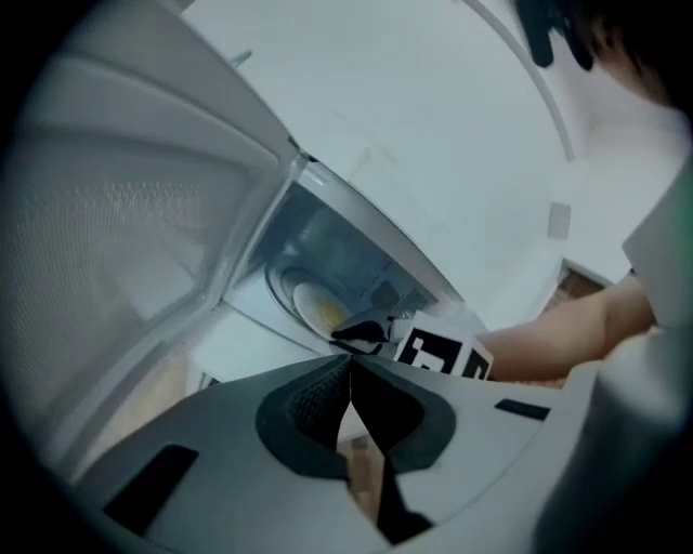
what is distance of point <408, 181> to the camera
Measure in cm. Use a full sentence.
Measured from the camera, point <408, 181> is 46.4cm away.
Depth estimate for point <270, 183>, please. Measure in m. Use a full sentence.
Point <270, 183> has a depth from the camera of 0.139m.
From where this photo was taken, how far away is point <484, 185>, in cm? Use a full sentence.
Point <484, 185> is at a depth of 48.4cm.
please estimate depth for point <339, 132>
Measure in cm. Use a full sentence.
Point <339, 132> appears at a camera distance of 38.8cm.
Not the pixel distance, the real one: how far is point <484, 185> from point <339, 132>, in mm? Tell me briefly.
Straight-line distance, point <484, 185> to point <339, 132>: 573mm.
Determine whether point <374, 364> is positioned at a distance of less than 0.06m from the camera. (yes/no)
No.
